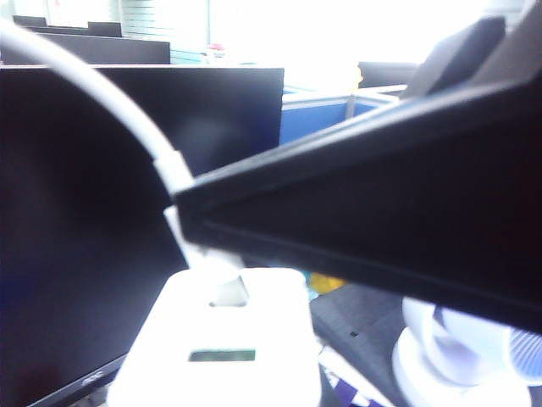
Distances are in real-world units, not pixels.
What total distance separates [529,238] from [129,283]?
46.3 cm

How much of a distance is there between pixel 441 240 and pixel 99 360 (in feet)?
1.665

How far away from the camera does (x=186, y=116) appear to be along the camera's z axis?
44.1 cm

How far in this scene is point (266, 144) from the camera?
1.835 feet

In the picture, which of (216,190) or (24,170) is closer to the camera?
(216,190)

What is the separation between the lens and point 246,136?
52.4 cm

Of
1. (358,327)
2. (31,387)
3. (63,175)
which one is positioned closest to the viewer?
(63,175)

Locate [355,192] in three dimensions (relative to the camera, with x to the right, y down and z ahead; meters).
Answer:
(0.013, -0.002, 0.066)

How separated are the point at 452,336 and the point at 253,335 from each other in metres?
0.563

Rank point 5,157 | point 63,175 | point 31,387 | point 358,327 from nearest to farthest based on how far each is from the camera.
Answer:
1. point 5,157
2. point 63,175
3. point 31,387
4. point 358,327

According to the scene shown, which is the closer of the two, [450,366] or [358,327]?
[450,366]

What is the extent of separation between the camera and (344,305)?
74.2 centimetres

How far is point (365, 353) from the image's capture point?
651 millimetres

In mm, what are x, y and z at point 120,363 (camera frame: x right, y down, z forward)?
(-202, 203, 495)

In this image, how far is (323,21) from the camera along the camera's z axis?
7.793 ft

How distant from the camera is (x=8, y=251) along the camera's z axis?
13.73 inches

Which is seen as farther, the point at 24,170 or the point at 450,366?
the point at 450,366

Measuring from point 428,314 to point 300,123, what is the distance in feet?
1.441

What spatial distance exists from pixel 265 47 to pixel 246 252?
2.952m

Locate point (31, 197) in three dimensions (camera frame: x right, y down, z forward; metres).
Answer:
(-0.222, -0.006, 0.349)

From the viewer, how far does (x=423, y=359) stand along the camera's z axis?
23.94 inches

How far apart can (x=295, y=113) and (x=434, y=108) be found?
28.86 inches

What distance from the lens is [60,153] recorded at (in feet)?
1.161
